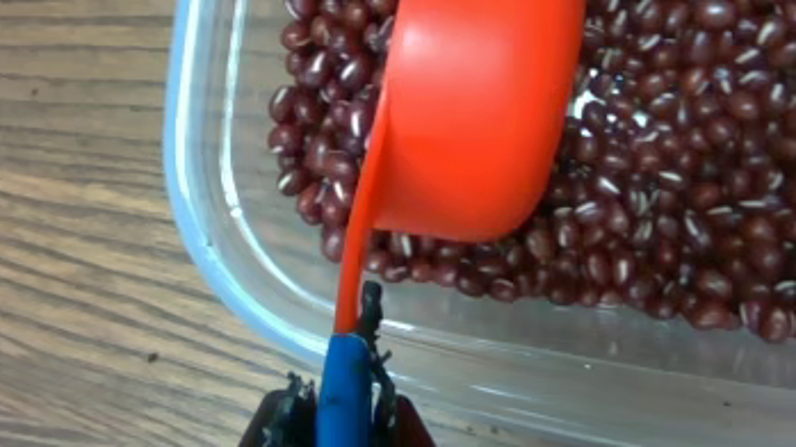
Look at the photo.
orange scoop in frame = Yes.
